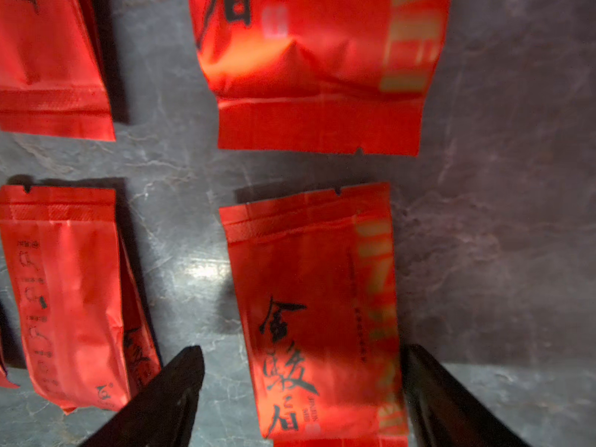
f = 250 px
| range to the point at (487, 141) | 2.8 inches |
| depth to the point at (140, 369) | 4.3 inches |
| distance from camera to the point at (21, 305) | 4.0 inches |
